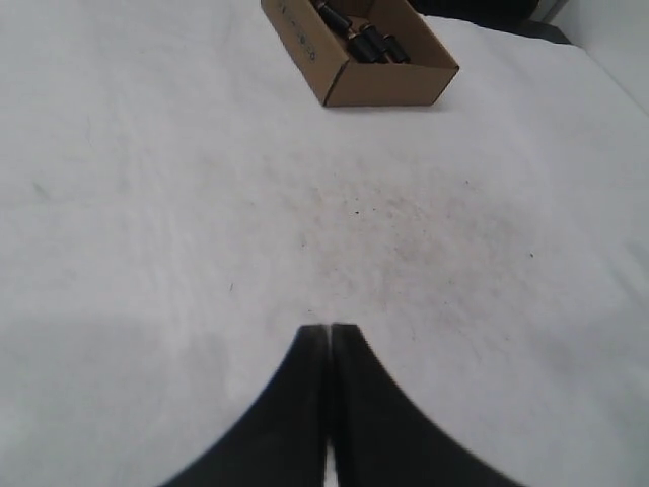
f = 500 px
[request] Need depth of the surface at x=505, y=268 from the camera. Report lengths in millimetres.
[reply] 416
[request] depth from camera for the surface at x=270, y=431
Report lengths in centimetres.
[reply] 7.4
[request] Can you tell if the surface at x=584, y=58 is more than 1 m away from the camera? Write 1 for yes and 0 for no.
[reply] 0
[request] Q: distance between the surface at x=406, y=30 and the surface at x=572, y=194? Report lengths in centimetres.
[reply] 24.9
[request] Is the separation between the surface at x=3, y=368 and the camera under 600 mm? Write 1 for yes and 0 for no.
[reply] 1
